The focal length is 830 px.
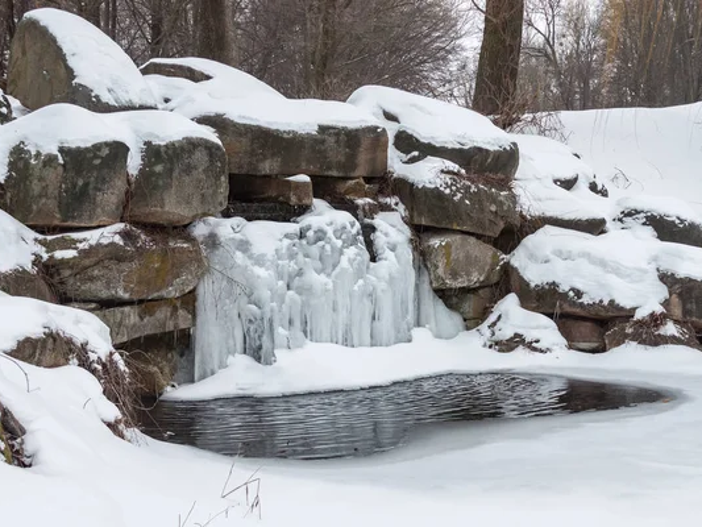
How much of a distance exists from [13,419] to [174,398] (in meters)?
2.97

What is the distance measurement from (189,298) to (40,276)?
1.17 metres

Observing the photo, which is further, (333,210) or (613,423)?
(333,210)

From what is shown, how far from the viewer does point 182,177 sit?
5.65 metres

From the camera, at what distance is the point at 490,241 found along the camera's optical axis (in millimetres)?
7620

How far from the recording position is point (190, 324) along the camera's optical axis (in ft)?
19.4

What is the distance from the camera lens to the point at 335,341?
6.55 m

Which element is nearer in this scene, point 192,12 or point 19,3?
point 19,3

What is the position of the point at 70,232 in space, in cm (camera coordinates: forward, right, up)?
(530, -179, 20)

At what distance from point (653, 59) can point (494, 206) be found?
13.2m

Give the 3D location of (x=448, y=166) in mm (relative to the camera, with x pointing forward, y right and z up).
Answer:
(7306, 854, 849)

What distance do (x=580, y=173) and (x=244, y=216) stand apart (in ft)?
13.0

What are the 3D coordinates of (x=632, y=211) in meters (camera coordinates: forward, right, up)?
(7.98, 2.70, 0.50)

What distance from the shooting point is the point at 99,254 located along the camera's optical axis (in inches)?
209

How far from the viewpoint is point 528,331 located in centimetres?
711

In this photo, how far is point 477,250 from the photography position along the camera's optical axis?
24.1 ft

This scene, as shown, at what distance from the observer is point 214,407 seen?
5.21m

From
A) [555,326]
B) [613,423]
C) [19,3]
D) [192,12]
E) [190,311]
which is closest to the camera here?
[613,423]

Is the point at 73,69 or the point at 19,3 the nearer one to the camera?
the point at 73,69

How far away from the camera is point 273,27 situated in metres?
14.9

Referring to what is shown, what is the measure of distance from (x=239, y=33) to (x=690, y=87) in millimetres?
9813

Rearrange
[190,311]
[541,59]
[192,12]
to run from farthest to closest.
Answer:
[541,59], [192,12], [190,311]

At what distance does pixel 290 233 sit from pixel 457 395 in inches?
74.0
